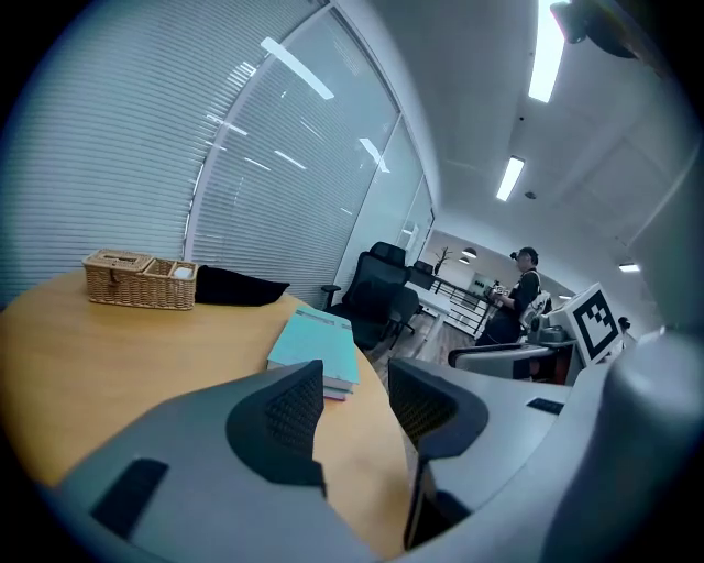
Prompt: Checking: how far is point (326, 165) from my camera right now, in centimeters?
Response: 87.0 centimeters

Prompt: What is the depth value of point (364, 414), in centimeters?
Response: 26.8 centimeters

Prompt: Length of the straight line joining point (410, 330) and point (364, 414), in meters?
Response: 2.608 meters

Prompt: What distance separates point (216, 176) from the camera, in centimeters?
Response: 48.6 centimeters

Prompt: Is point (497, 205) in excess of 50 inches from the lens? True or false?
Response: true

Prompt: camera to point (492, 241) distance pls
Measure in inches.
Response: 120.7 inches

